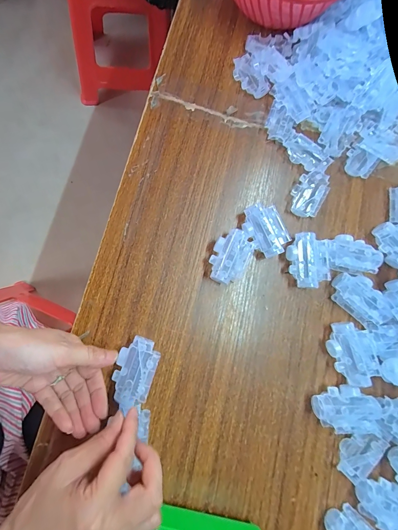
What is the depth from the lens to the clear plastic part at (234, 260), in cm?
34.0
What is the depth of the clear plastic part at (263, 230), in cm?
34.8
